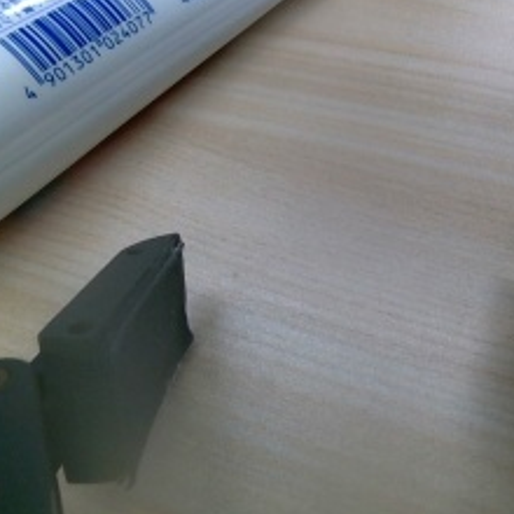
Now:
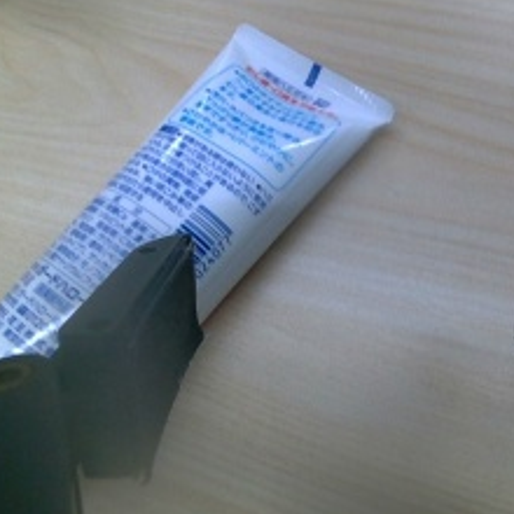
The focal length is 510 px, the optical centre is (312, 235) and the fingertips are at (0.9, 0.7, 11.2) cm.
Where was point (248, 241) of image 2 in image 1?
[174, 30]
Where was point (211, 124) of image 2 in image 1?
out of view
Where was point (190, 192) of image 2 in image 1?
out of view
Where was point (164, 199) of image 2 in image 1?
out of view
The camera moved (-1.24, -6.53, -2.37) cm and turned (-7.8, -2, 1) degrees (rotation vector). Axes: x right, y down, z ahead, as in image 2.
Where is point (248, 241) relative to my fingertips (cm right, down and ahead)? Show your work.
Match in image 1: (174, 30)
Lens distortion: small
Without the rotation = (174, 30) rotated by (7.8, 2, -1) degrees = (180, -51)
Shift in y = -51 - 241 = -292 px
Pixels from centre = -51 - 235 = -286 px
Depth = (focal length × move down - pixels from centre × move ahead) / shift = (510 × (-6.53) - (-286) × (-2.37)) / (-292) = (-3330.3 - 677.82) / (-292) = -4008.12 / (-292) = 13.7 cm
Right of the camera = (x - centre x) × depth / focal length = (248 - 312) × 13.7 / 510 = -1.7 cm
Down from the camera = (y - centre y) × depth / focal length = (241 - 235) × 13.7 / 510 = 0.2 cm
From the fingertips = (right, down, depth) - fingertips = (-1.7, 0.2, 13.7) - (0.9, 0.7, 11.2) = (-2.6, -0.5, 2.5) cm
If I closed now, would that point be between the fingertips? no
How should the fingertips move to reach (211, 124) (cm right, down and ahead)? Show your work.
Match in image 1: out of view, so can't triangulate
Depth by eye ≈ 14.5 cm
Right of the camera = (x - centre x) × depth / focal length = (211 - 312) × 14.5 / 510 = -2.9 cm
Down from the camera = (y - centre y) × depth / focal length = (124 - 235) × 14.5 / 510 = -3.2 cm
From the fingertips = (right, down, depth) - fingertips = (-2.9, -3.2, 14.5) - (0.9, 0.7, 11.2) = (-3.8, -3.9, 3.3) cm
If I closed now, would that point be between the fingertips? no
